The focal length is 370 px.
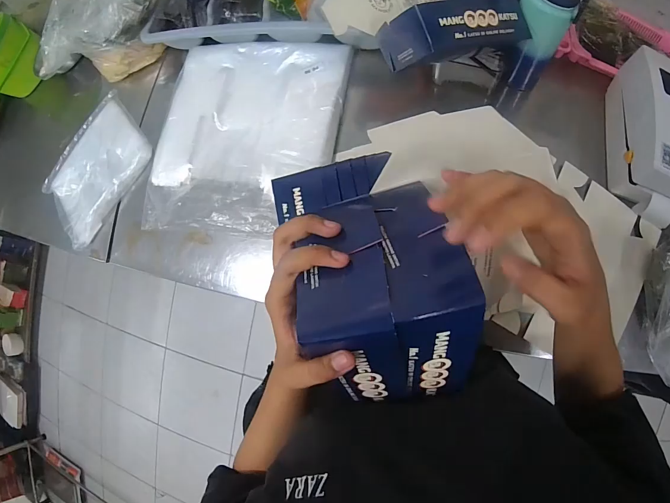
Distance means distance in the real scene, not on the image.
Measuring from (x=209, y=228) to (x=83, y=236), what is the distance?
0.301m

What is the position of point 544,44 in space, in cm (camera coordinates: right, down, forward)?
(30.3, -30.3, 40.5)

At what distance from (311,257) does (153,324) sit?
1580 mm

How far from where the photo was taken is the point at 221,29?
578 mm

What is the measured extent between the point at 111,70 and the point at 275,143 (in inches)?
17.95

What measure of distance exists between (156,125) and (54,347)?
1.715 meters

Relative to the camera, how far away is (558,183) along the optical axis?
0.490m

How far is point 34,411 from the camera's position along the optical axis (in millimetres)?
1544

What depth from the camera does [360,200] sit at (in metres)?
0.270

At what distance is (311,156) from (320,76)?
0.141 metres

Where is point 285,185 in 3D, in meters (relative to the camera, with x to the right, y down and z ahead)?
(-0.061, -0.081, 0.444)

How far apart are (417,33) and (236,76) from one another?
1.203 ft

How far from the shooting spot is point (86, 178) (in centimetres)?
61.6

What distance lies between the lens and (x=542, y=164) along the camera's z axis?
1.579ft

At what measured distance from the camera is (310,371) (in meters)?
0.225

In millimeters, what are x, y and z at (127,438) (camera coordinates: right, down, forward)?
(-1075, 957, 1497)

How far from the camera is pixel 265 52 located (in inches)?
22.79

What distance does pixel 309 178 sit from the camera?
1.426ft
